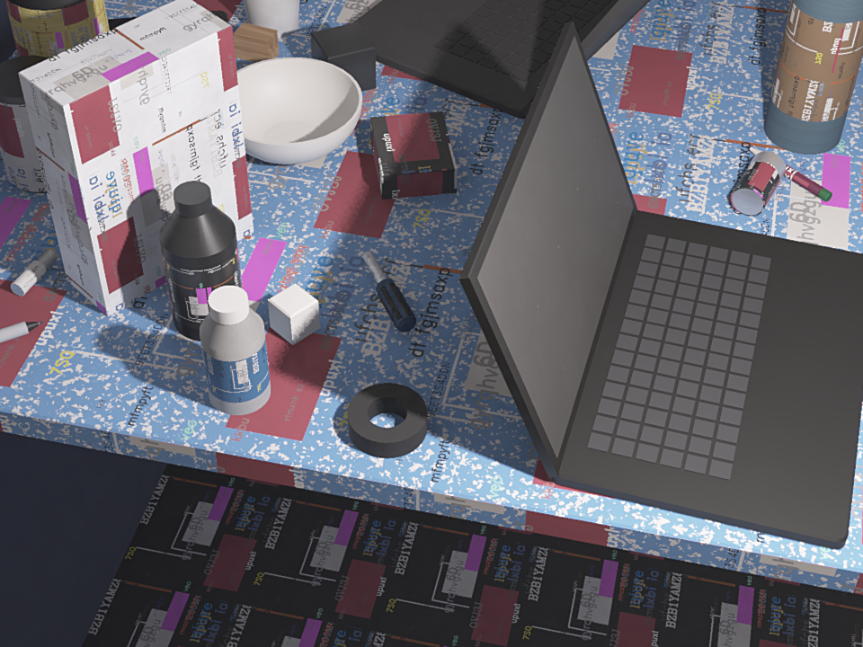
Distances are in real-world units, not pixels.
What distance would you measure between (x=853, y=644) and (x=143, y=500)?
109.7 cm

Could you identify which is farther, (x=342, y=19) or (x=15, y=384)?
(x=342, y=19)

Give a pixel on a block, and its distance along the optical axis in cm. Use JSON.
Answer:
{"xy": [255, 43], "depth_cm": 147.3}

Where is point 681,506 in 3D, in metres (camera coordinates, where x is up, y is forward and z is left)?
(-0.138, 1.067, -0.189)

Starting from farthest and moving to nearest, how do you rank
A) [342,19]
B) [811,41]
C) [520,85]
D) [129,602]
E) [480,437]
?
1. [129,602]
2. [342,19]
3. [520,85]
4. [811,41]
5. [480,437]

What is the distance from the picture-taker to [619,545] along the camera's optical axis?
108.2 centimetres

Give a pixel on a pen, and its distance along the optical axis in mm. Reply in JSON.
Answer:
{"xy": [803, 181], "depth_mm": 1345}

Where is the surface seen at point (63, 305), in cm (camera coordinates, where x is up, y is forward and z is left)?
(1.6, 122.9, 31.9)

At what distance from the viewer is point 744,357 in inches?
46.22

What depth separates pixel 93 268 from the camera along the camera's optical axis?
1185 mm

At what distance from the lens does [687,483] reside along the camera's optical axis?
42.54 inches

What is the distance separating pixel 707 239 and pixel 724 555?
33.3cm

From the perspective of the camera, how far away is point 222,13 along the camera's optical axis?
1541 mm

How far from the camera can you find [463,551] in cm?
218.7

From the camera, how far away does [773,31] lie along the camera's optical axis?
1.542 metres

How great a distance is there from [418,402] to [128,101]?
0.328 metres

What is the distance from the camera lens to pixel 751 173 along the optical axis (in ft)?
4.318

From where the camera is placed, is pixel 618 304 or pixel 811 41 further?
pixel 811 41

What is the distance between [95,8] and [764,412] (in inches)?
27.65
